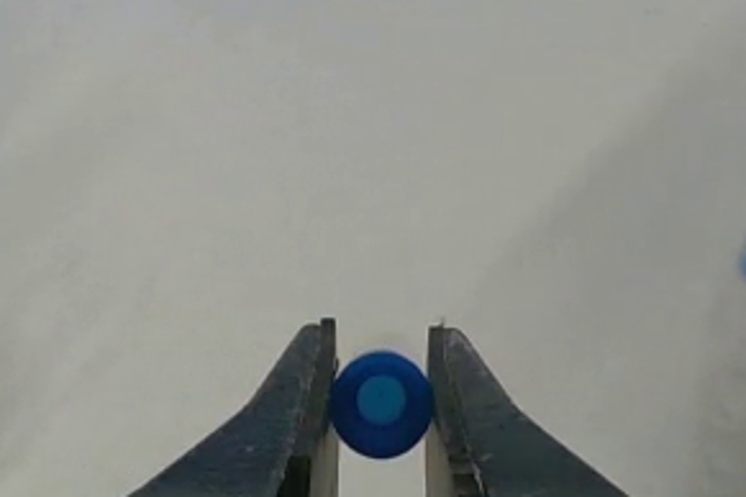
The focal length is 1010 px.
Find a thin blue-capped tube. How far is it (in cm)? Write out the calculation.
Position in the image: (380, 403)
Edges: (381, 352), (381, 459)
Apparent size = 459 - 352 = 107 px
Physical size: about 1.4 cm
Distance = focal length * physical size / apparent size = 1010 * 1.4 / 107 = 13.2 cm
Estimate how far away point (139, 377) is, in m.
0.388
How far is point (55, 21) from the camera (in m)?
0.463
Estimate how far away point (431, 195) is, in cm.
37.6
